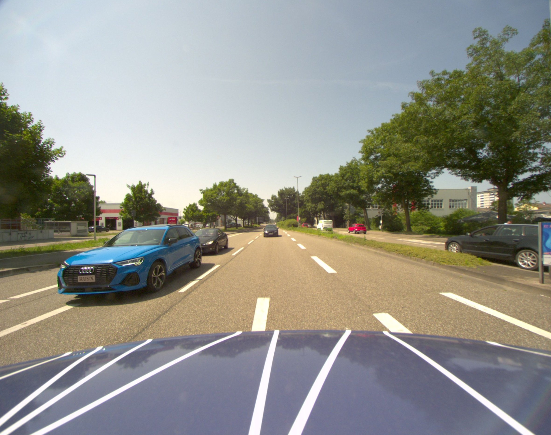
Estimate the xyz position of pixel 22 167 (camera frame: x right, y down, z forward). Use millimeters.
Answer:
(-11837, -2343, 10107)

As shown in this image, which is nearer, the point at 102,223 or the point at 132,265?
the point at 132,265

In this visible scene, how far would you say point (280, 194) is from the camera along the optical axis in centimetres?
7680

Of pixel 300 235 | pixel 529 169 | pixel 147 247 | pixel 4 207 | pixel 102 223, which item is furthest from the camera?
pixel 102 223

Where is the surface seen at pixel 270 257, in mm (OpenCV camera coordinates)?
(-258, 1968, 10461)

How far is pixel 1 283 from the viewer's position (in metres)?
7.01

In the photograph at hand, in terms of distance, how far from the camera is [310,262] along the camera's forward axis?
8621 millimetres

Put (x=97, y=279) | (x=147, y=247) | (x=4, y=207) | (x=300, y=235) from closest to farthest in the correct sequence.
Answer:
1. (x=97, y=279)
2. (x=147, y=247)
3. (x=4, y=207)
4. (x=300, y=235)

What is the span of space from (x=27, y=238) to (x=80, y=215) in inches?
479

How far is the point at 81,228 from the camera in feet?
81.1

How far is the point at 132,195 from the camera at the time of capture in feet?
114

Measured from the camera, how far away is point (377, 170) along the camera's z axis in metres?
25.4

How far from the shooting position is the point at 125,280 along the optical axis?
167 inches

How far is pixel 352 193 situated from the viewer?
124 feet

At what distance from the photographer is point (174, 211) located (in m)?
74.5

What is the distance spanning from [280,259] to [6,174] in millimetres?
13015

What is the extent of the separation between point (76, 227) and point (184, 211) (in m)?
33.4

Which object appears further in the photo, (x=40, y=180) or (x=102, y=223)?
(x=102, y=223)

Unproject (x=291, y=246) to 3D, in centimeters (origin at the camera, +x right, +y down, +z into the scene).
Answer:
(110, 203, 1464)

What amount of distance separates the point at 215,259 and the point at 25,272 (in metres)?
6.87

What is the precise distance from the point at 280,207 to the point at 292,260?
66.5 m

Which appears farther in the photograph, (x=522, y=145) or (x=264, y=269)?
(x=522, y=145)

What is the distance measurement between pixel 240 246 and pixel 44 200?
11.1 metres
